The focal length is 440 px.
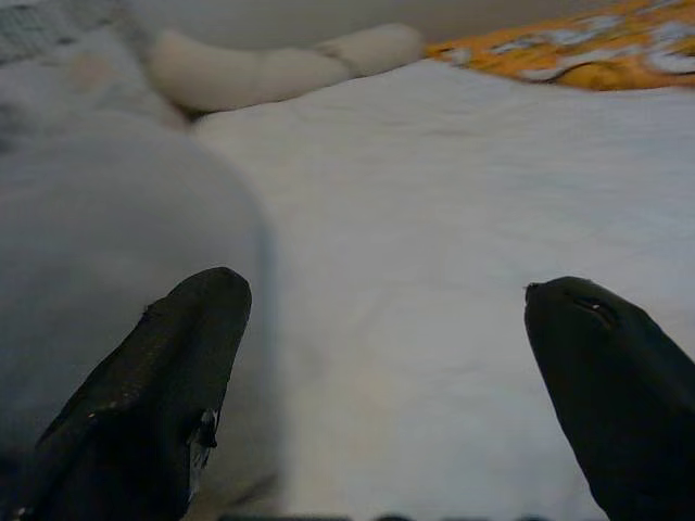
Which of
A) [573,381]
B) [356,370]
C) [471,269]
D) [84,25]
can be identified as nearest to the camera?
[573,381]

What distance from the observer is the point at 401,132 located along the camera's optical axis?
0.826 meters

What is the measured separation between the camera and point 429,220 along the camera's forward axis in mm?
542

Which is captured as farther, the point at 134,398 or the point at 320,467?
the point at 320,467

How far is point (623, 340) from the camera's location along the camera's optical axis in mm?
71

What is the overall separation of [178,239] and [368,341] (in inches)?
7.27

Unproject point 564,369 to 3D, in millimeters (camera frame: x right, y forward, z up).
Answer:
(42, 87, -21)

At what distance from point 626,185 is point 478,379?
0.355 metres

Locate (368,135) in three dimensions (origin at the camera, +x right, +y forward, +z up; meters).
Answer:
(0.033, 0.842, 0.241)

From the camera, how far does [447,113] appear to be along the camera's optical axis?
2.833ft

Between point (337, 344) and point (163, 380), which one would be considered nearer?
point (163, 380)

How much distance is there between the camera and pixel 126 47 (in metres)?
0.955

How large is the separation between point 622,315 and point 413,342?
31.6 cm

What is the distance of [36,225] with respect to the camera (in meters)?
0.241

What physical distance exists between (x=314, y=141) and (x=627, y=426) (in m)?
0.840

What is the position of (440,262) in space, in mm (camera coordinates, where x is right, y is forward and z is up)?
(94, 469, 0)

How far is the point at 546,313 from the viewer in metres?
0.093

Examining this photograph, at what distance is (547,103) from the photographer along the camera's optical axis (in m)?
0.820

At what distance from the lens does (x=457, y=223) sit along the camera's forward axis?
0.527 m

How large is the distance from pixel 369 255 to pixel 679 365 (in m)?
0.437

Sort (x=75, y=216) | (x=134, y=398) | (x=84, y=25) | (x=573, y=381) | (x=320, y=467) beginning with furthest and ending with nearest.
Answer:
(x=84, y=25)
(x=320, y=467)
(x=75, y=216)
(x=573, y=381)
(x=134, y=398)

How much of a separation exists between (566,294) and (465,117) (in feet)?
2.674
